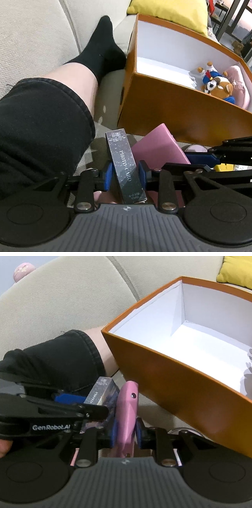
Operator: Out of the spot at pixel (63, 287) and the flat pink case at pixel (126, 411), which one is the farther away?
A) the spot at pixel (63, 287)
B) the flat pink case at pixel (126, 411)
Robot: A
Operator: For the log: distance between the flat pink case at pixel (126, 411) and the spot at pixel (43, 490)?
A) 19.9 centimetres
B) 10.3 centimetres
C) 38.6 centimetres
Robot: B
Operator: If you stretched a string from the spot at pixel (60, 377) straight to the spot at pixel (63, 287), how long would it be?
A) 33.8 centimetres
B) 13.4 centimetres
C) 21.3 centimetres
Robot: C
Operator: From where this photo was taken, how far away is the spot at pixel (214, 313)?
A) 11.6 centimetres
B) 16.3 centimetres
C) 32.1 centimetres
D) 22.8 centimetres
Robot: D
Operator: In this picture, how far from the camera is the spot at pixel (226, 361)?
A) 39.3 centimetres
B) 21.2 centimetres
C) 72.9 centimetres
D) 135.4 centimetres
Robot: B
Operator: Which of the two, the spot at pixel (43, 490) or the spot at pixel (75, 270), is further from the camera?
A) the spot at pixel (43, 490)
B) the spot at pixel (75, 270)
Robot: B
Operator: Tell me if the spot at pixel (60, 377) is beyond 10 centimetres from the camera.
A) No
B) Yes
Robot: B
Operator: Tell me the distance between the camera and the spot at pixel (121, 436).
A) 6.2 centimetres
B) 11.7 centimetres
Robot: B
